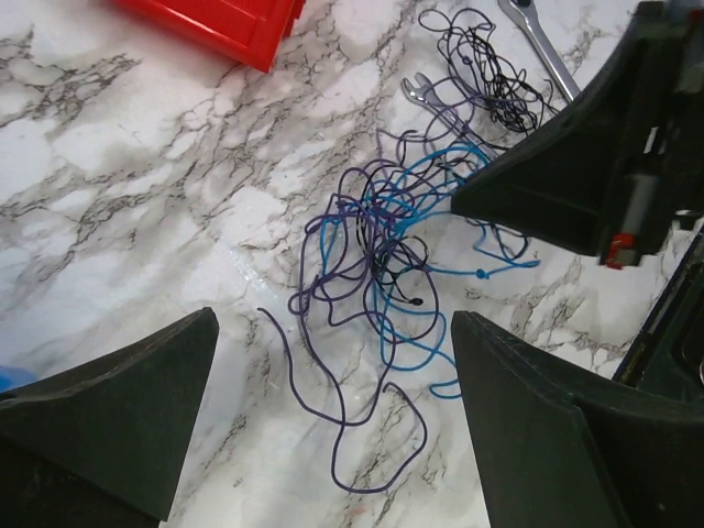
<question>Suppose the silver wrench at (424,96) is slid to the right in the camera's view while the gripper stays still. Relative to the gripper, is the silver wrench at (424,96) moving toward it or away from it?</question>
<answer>away from it</answer>
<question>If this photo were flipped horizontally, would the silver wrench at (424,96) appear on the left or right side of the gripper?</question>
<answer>left</answer>
